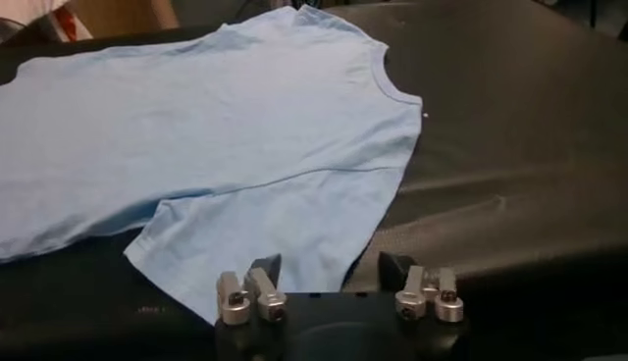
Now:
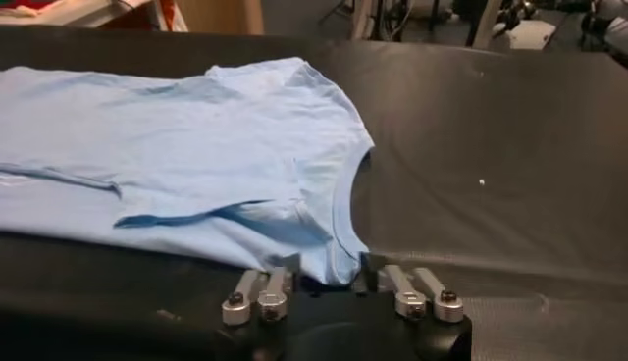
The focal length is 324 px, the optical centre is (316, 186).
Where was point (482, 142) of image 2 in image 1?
[418, 82]
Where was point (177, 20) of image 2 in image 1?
[80, 32]
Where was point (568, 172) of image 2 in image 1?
[497, 91]
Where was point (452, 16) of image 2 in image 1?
out of view
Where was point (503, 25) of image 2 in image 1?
out of view
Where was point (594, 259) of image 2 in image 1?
[533, 157]
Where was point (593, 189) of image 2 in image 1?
[520, 101]
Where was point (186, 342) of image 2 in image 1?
[180, 327]
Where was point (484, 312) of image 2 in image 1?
[453, 223]
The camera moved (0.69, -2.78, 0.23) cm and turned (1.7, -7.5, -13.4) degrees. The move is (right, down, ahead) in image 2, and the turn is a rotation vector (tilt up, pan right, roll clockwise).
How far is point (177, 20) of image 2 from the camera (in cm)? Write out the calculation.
Same point in image 1: (80, 32)
Lens distortion: small
With the camera's turn undone = (80, 32) rotated by (-1.7, 7.5, 13.4) degrees = (178, 13)
Shift in y = 13 - 20 = -7 px, too small to triangulate
Depth ≈ 124.3 cm
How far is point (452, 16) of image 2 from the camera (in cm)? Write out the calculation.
Same point in image 1: out of view, so can't triangulate
Depth ≈ 336.0 cm
